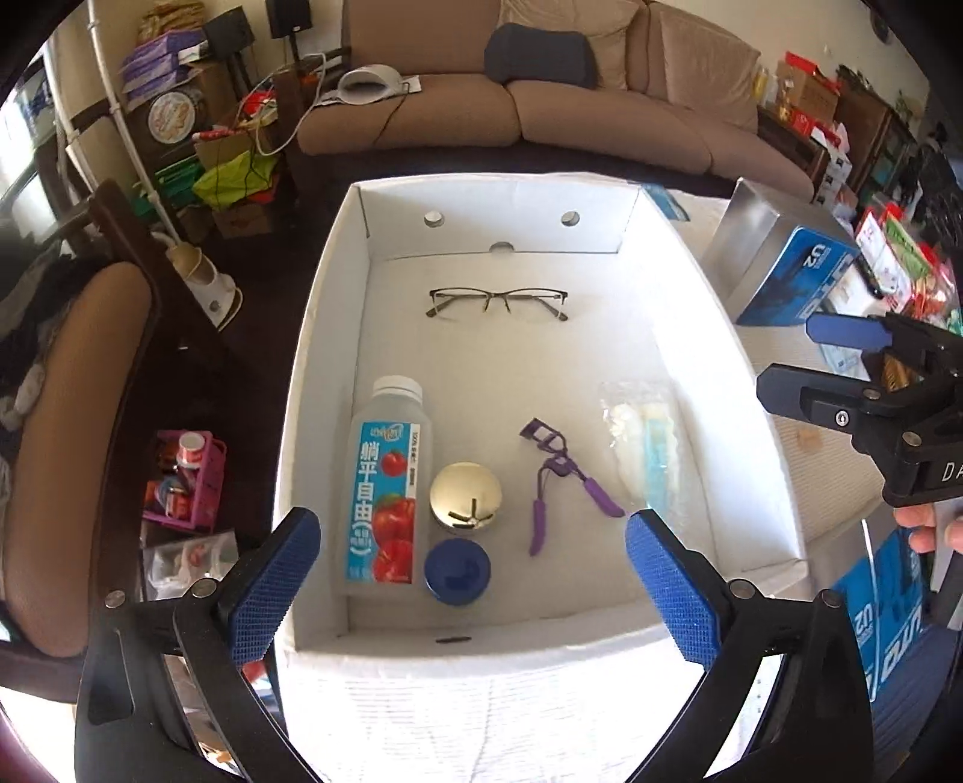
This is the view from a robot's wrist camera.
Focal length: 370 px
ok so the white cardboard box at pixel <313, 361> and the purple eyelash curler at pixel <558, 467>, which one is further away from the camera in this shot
the purple eyelash curler
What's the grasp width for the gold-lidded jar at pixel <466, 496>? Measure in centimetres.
4.8 cm
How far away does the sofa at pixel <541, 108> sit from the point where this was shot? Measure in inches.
31.7 in
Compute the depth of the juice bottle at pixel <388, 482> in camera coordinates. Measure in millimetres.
231 mm
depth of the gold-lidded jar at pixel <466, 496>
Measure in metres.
0.235 m
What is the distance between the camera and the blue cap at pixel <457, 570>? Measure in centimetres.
16.5 cm
